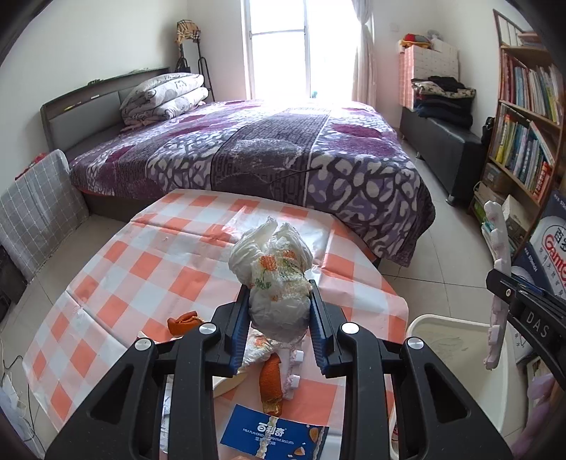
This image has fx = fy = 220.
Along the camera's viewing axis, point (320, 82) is 78.9 inches out.
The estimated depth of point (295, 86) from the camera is 82.7 inches.
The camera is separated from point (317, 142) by 22.0 inches.
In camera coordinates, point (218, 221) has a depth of 17.0 inches.
